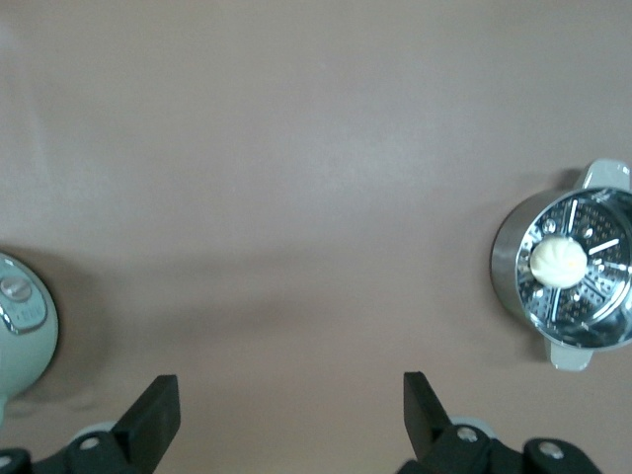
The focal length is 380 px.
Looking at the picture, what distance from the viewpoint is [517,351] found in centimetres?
62.3

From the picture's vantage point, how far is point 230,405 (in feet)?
2.074

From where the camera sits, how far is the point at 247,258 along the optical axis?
0.610 meters

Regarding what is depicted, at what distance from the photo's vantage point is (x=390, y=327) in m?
0.619

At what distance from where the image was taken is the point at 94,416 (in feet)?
2.077

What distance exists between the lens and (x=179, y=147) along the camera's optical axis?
0.588 meters

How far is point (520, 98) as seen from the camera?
580mm

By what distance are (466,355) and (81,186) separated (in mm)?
673

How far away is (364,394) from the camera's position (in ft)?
2.070

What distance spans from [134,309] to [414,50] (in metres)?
0.597

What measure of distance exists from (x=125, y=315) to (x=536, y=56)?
759 millimetres

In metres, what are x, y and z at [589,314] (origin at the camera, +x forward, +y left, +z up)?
(0.603, -0.431, -0.121)

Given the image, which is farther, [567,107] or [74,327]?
[74,327]

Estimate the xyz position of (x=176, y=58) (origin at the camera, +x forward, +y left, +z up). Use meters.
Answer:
(0.573, 0.215, 0.272)

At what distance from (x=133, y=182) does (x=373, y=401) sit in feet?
1.720

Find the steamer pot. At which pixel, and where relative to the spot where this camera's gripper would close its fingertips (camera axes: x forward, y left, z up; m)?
(511,259), offset (0.393, -0.293, 0.029)
